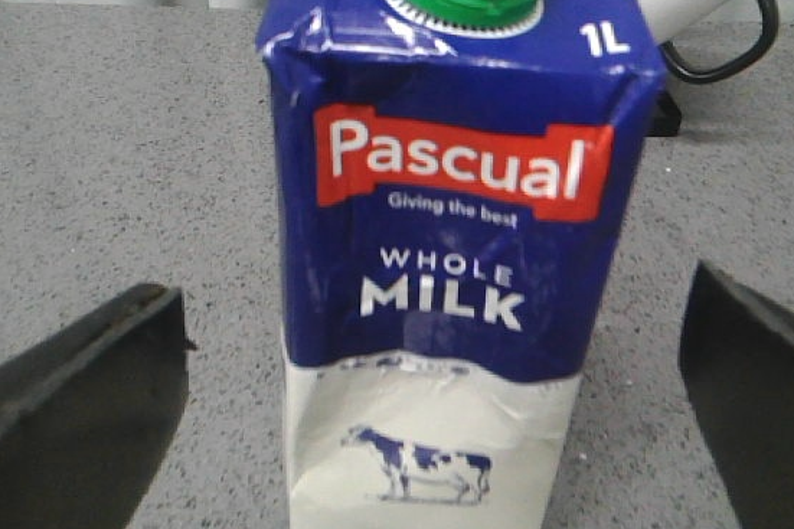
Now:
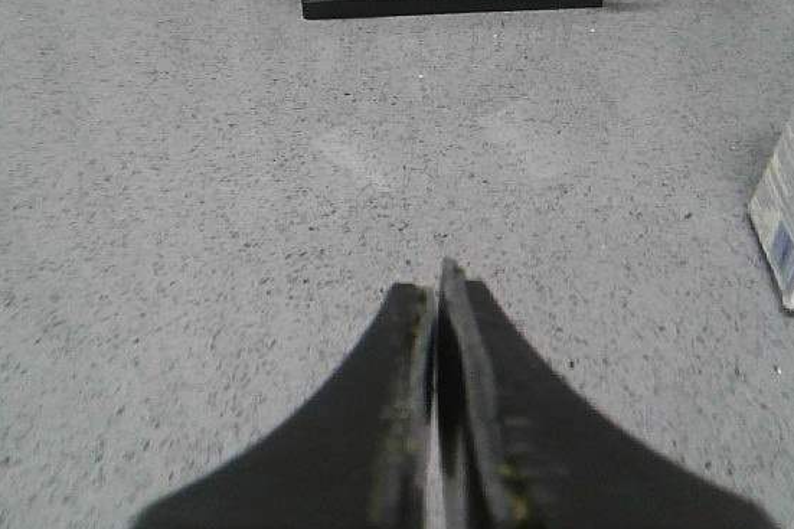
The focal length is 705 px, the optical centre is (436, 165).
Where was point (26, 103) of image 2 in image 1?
out of view
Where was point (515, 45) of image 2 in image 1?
hidden
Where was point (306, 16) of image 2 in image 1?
hidden
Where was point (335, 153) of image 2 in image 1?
hidden
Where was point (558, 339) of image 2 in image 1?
out of view
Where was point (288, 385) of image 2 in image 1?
out of view
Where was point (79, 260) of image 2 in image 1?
out of view
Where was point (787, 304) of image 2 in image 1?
out of view
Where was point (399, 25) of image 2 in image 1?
hidden
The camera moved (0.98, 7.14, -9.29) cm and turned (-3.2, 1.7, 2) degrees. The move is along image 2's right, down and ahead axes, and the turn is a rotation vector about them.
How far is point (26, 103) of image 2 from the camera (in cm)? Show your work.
In image 1: out of view, so can't triangulate
Depth ≈ 42.4 cm
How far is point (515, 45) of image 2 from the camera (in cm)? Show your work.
In image 1: hidden, so can't triangulate
Depth ≈ 48.9 cm
